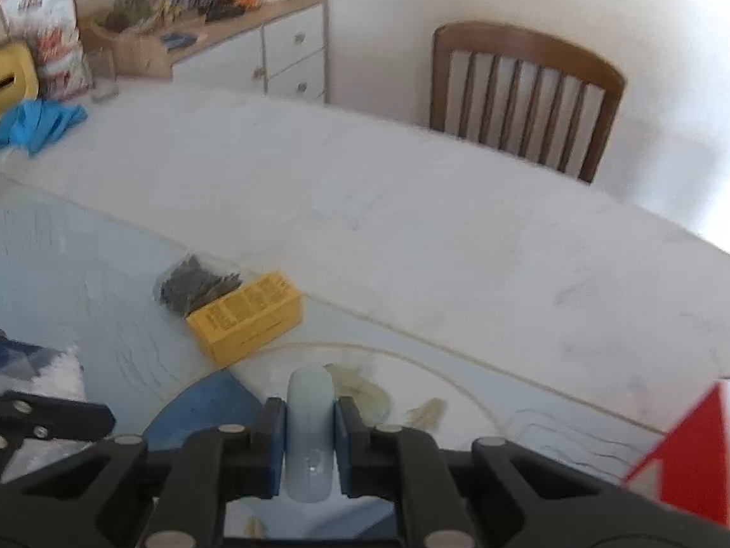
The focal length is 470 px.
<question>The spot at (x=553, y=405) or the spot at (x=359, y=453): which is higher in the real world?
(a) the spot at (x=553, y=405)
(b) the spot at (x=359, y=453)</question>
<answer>b</answer>
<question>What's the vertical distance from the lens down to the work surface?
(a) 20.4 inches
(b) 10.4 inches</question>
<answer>b</answer>
